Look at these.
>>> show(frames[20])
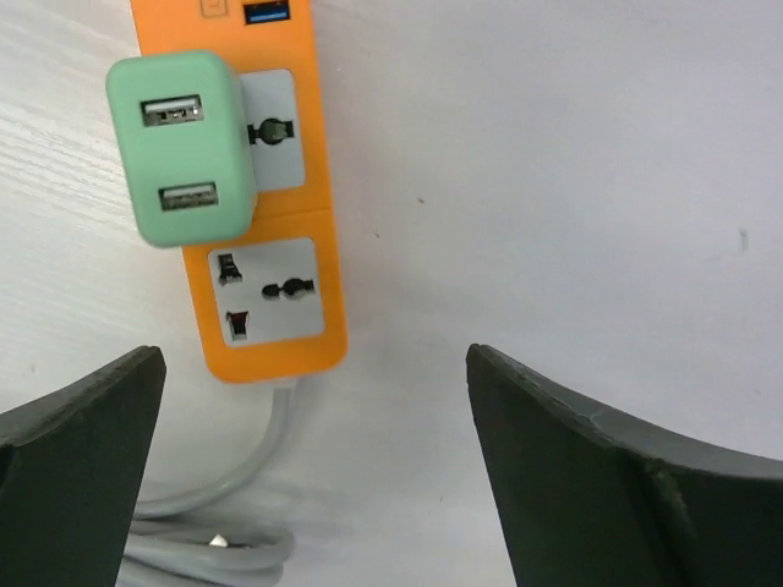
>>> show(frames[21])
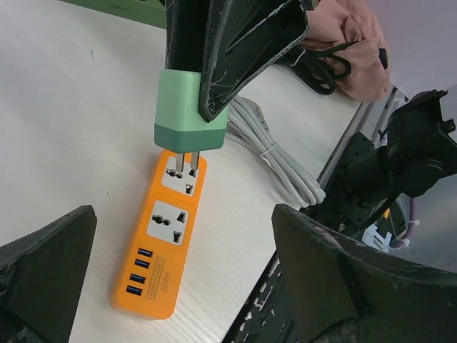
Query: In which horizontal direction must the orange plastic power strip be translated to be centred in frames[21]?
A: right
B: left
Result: A: right
